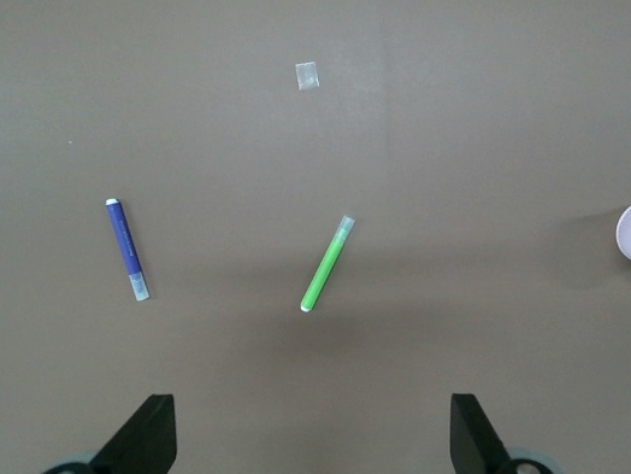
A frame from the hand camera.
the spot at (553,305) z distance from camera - 57.6 cm
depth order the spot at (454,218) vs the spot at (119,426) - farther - The spot at (119,426)
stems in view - No
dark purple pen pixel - (127,250)
